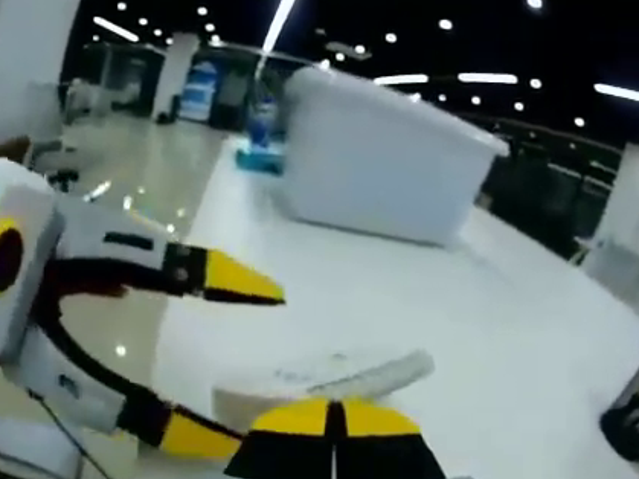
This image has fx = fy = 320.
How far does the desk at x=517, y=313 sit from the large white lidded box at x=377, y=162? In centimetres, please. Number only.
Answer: 32.9
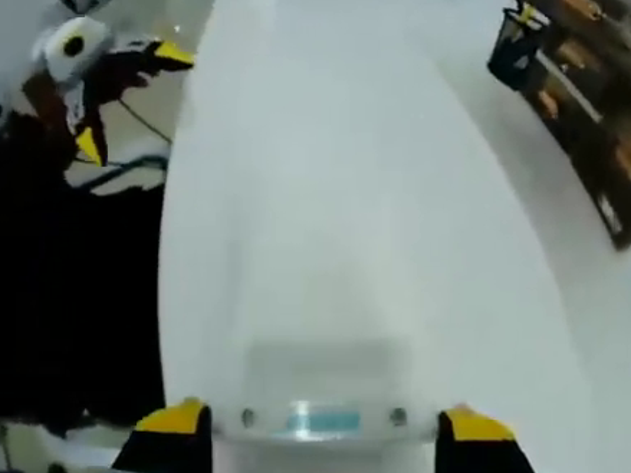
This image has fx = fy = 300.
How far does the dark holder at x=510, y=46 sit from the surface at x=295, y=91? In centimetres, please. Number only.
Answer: 28.8
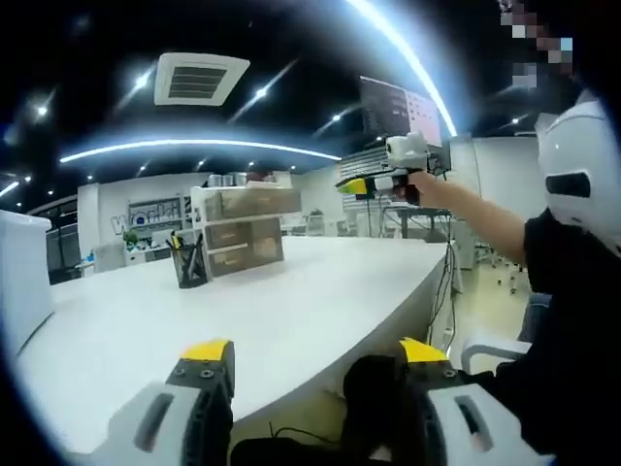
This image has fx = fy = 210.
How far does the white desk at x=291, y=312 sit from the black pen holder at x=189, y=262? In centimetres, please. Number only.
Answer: 30.8
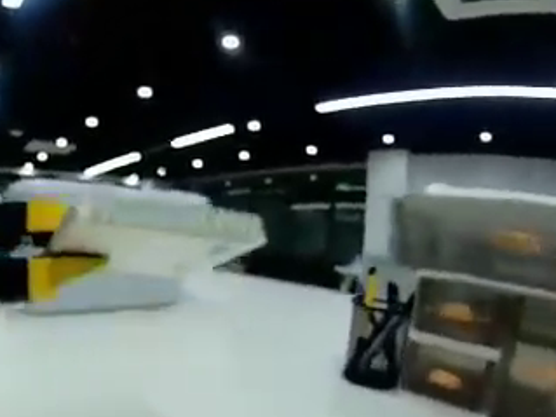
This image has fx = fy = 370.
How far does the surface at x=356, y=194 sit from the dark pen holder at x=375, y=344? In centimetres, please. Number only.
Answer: 544.1
